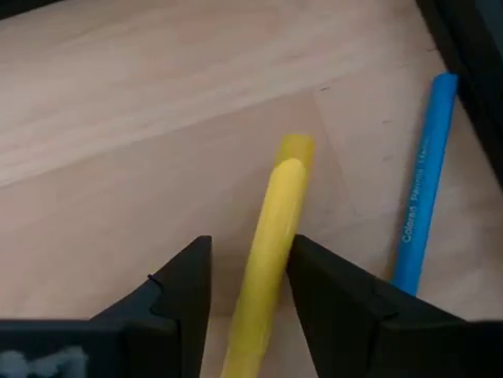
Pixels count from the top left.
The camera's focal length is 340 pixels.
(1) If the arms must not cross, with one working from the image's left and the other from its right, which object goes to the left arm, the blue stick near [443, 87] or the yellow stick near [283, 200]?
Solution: the yellow stick
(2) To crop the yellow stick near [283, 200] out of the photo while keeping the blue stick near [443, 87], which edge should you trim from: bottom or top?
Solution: bottom
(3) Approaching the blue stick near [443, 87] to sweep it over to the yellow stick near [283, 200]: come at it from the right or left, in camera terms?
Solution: right
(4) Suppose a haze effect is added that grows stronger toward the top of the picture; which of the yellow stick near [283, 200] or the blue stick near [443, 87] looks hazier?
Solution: the blue stick
